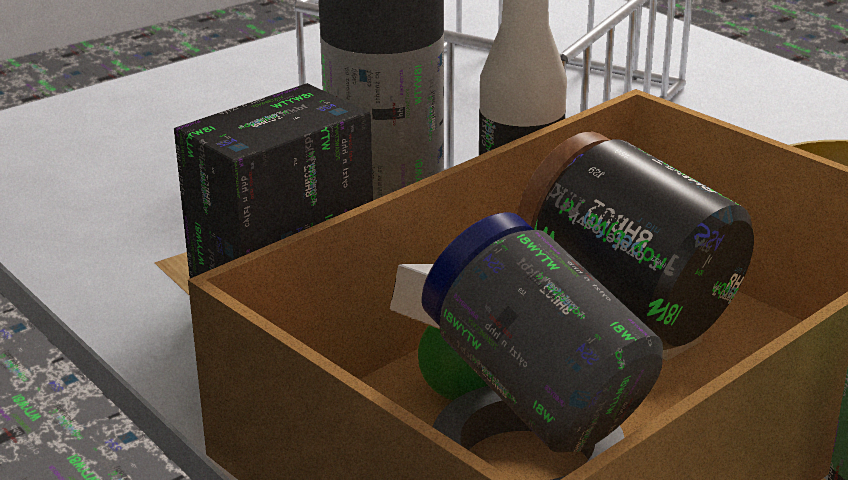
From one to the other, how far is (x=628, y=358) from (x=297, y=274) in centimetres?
23.6

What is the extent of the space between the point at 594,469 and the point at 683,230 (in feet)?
0.521

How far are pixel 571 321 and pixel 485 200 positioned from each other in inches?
10.22

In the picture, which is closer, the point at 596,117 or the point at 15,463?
the point at 596,117

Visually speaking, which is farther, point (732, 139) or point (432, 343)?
point (732, 139)

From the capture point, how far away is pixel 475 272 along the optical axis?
0.661 meters

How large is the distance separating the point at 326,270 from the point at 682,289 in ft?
0.702

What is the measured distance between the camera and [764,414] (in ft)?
2.294

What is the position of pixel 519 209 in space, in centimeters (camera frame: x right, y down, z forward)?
(5.3, -1.7, 76.6)

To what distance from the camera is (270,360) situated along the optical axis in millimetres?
709

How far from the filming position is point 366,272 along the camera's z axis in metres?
0.834

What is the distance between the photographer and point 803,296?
914 mm

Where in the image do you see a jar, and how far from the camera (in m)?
(541,331), 0.639 m

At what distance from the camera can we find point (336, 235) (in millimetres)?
804

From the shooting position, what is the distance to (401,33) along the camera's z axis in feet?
3.056

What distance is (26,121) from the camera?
121.9 centimetres

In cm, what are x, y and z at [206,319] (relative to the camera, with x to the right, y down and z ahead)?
(-11.8, 4.3, 74.6)

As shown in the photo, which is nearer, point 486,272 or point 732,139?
point 486,272
